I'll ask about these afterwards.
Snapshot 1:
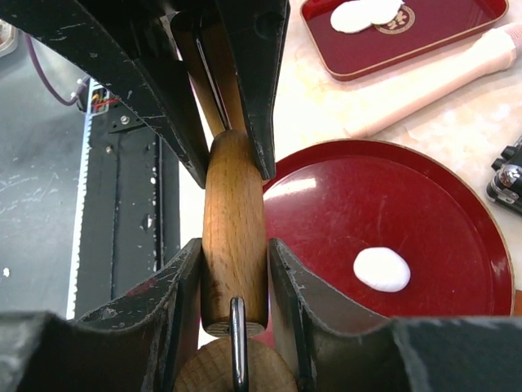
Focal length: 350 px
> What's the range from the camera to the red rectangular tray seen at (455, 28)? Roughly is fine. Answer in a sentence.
The range from the camera to the red rectangular tray seen at (455, 28) is 482 mm.
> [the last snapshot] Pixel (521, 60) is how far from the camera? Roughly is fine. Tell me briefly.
Pixel (521, 60) has a depth from the camera of 448 mm.
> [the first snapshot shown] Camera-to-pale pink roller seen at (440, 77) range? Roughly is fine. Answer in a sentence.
Along the camera's viewing axis, the pale pink roller seen at (440, 77) is 427 mm out.
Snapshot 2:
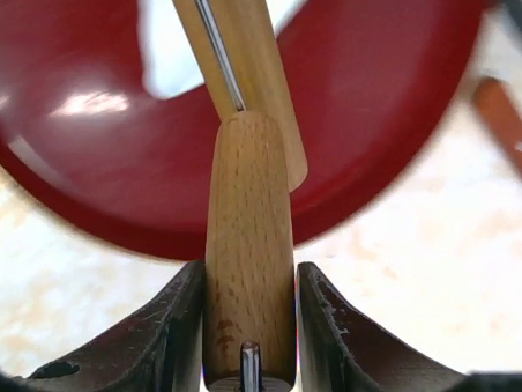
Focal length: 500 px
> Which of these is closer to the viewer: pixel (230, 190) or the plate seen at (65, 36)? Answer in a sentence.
Looking at pixel (230, 190) and the plate seen at (65, 36), the camera sits closer to pixel (230, 190).
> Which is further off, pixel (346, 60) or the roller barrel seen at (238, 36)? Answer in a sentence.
Given pixel (346, 60) and the roller barrel seen at (238, 36), the farther one from the lens is pixel (346, 60).
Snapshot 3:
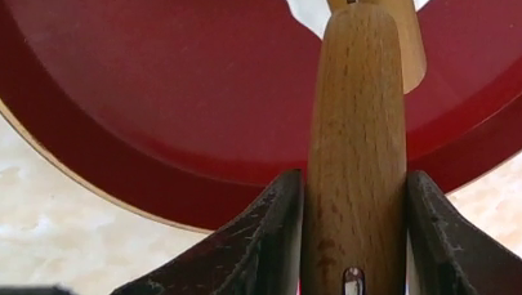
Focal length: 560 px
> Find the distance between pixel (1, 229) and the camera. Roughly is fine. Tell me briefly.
In camera coordinates, pixel (1, 229) has a depth of 249 mm.
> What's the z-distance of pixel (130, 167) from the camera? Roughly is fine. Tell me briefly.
Pixel (130, 167) appears at a camera distance of 228 mm.
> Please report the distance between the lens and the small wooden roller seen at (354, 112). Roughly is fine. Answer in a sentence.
By my estimate, the small wooden roller seen at (354, 112) is 138 mm from the camera.
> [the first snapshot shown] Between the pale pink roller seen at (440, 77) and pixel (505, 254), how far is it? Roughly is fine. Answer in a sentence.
Taking depth into account, pixel (505, 254) and the pale pink roller seen at (440, 77) are 215 mm apart.
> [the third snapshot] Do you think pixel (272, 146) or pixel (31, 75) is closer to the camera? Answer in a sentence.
Looking at pixel (272, 146) and pixel (31, 75), what sits nearer the lens is pixel (31, 75).
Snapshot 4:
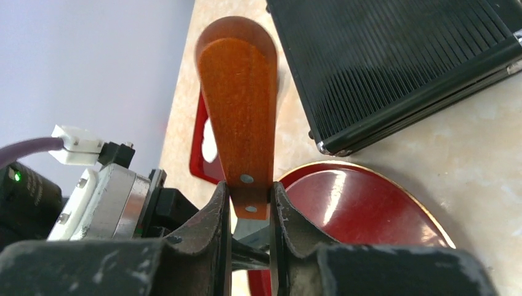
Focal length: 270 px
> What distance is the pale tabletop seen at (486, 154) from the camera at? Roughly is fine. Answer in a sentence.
In this image, the depth of the pale tabletop seen at (486, 154) is roughly 250 mm.
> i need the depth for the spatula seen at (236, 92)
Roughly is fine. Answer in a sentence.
The spatula seen at (236, 92) lies at roughly 81 mm from the camera.
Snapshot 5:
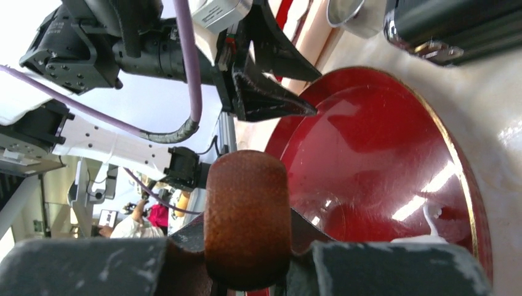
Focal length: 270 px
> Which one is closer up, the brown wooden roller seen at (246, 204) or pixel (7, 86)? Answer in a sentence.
From the camera's viewpoint, the closer of the brown wooden roller seen at (246, 204) and pixel (7, 86) is the brown wooden roller seen at (246, 204).
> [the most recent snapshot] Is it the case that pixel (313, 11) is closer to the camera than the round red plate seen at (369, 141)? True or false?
False
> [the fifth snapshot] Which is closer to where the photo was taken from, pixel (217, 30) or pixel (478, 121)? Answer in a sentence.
In the depth comparison of pixel (217, 30) and pixel (478, 121), the closer one is pixel (478, 121).
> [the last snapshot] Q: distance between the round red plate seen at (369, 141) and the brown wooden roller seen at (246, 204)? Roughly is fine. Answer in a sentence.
Measured in 3D, the distance from the round red plate seen at (369, 141) to the brown wooden roller seen at (246, 204) is 189 mm.
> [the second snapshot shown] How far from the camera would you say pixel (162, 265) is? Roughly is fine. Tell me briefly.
The camera sees pixel (162, 265) at a depth of 332 mm.
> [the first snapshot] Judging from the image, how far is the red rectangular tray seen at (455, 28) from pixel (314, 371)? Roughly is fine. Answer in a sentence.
From the red rectangular tray seen at (455, 28) to pixel (314, 371) it is 549 mm.
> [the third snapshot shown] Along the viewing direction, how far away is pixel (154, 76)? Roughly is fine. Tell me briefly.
The depth of pixel (154, 76) is 215 mm.
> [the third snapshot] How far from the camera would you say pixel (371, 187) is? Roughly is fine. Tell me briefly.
Along the camera's viewing axis, pixel (371, 187) is 126 mm out.
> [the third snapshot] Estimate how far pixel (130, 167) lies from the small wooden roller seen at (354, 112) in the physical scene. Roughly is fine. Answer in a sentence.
Going straight from the small wooden roller seen at (354, 112) to pixel (130, 167) covers 116 mm.
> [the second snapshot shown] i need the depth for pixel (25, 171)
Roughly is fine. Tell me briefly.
The distance from the camera to pixel (25, 171) is 276 mm.
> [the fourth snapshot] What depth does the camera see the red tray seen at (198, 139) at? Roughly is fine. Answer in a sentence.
In camera coordinates, the red tray seen at (198, 139) has a depth of 617 mm.
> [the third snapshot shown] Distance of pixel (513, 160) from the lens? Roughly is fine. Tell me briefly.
The image puts pixel (513, 160) at a depth of 347 mm.
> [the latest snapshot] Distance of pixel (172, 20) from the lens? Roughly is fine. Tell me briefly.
The z-distance from the camera to pixel (172, 20) is 245 mm.
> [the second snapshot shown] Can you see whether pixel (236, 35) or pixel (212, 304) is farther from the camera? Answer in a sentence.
Out of pixel (236, 35) and pixel (212, 304), the one further from the camera is pixel (236, 35).
